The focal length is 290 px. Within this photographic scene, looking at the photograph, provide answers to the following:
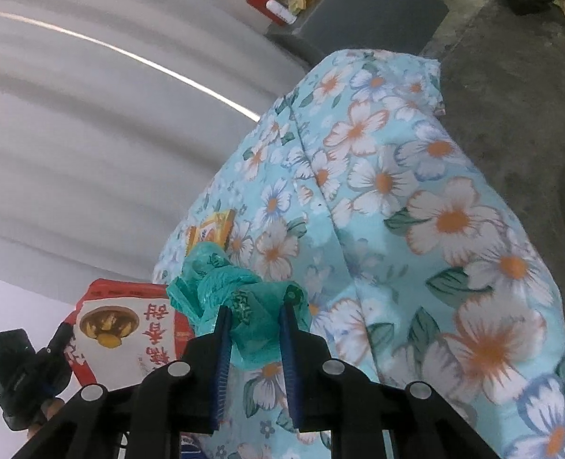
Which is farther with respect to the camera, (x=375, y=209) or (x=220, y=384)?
(x=375, y=209)

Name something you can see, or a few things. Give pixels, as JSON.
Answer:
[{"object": "crumpled teal plastic bag", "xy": [231, 293]}]

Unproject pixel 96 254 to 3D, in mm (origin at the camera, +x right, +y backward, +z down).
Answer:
(-965, -1279, 123)

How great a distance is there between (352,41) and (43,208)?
1.439 meters

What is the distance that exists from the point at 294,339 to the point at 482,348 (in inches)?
4.71

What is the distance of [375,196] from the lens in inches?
8.95

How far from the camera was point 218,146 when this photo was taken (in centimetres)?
109.3

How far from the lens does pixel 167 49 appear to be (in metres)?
0.793

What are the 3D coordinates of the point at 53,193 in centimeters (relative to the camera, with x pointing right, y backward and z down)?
(-102.1, -99.3, -18.2)

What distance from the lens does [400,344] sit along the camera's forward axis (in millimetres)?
167

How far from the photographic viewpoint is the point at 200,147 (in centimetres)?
109.2

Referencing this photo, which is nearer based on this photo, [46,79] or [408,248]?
[408,248]

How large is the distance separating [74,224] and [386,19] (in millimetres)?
1558

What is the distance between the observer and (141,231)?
129.6 centimetres

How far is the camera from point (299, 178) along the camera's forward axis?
0.301 meters

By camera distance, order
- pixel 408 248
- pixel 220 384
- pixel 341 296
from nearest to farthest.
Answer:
pixel 220 384 → pixel 408 248 → pixel 341 296

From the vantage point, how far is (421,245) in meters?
0.181

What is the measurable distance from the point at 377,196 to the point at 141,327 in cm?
25.6
